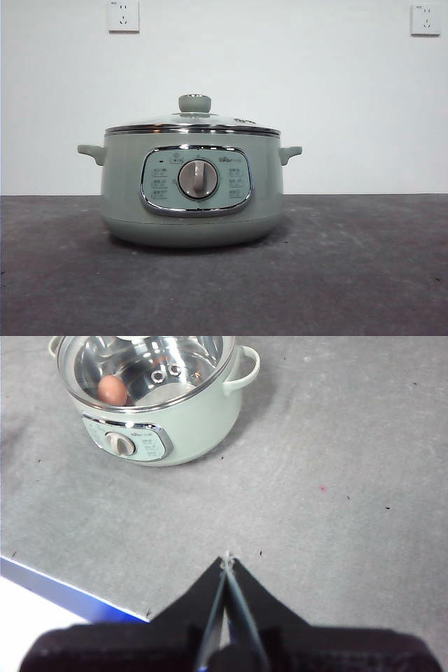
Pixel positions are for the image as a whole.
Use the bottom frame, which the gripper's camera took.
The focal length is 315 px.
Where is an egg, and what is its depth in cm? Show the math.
Position in the image: (112, 388)
Opposite edges: (98, 390), (127, 390)
Size in the image = 127 − 98 = 29 px
True size ≈ 4.1 cm
Depth = focal length × true size / size in the image = 315 × 4.1 / 29 = 44.5 cm
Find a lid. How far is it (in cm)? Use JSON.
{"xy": [151, 363], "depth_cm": 50.2}
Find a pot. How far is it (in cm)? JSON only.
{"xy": [182, 420], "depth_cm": 39.3}
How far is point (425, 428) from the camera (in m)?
0.485
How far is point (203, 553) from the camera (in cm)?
42.6
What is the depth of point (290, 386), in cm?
54.6
